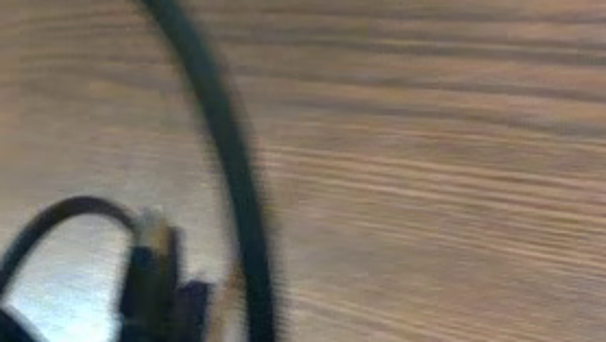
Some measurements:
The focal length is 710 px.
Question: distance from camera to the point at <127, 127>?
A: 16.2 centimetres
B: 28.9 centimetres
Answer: B

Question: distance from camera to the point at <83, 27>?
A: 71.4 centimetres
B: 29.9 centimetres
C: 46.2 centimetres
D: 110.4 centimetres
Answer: B

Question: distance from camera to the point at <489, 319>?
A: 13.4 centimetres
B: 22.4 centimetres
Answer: B

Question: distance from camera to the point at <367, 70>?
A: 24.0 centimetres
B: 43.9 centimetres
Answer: A

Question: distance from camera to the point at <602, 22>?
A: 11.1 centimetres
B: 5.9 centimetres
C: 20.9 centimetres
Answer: C

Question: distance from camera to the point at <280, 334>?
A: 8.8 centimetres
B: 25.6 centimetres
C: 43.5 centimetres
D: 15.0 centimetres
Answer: B

